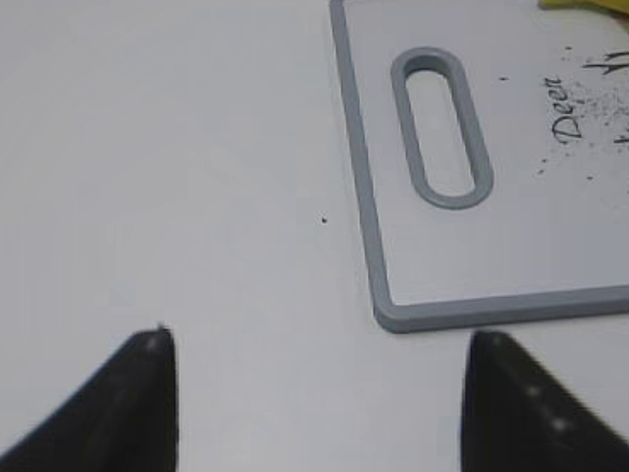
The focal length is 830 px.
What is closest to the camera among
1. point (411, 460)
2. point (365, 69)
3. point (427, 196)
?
point (411, 460)

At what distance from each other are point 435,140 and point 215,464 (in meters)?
0.192

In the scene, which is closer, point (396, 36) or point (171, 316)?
point (171, 316)

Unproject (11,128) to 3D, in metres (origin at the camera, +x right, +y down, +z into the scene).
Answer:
(-0.164, -0.058, 0.449)

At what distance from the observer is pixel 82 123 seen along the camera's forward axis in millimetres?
449

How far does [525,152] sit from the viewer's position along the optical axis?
1.369ft

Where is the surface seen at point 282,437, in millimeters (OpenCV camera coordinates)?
(-13, 81, 348)

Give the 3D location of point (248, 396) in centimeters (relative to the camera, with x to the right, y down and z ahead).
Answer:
(-2.8, 6.7, 35.9)

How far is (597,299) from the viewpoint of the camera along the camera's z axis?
37.0 centimetres

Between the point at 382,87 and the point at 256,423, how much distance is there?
0.193m

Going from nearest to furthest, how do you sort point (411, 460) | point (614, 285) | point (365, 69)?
point (411, 460) → point (614, 285) → point (365, 69)

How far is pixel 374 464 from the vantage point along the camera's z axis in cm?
34.1

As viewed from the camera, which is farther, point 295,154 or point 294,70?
point 294,70

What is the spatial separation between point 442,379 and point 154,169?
0.180 meters

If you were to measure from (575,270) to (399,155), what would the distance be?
0.331ft

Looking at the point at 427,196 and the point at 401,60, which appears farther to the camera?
the point at 401,60

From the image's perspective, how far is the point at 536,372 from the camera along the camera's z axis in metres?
0.106

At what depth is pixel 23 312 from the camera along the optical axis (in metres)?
0.386

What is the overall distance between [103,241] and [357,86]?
0.157 m

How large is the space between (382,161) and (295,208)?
0.166ft

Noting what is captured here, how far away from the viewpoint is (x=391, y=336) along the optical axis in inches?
14.61

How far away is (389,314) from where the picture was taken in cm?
37.1

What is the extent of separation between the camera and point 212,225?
40.8 centimetres
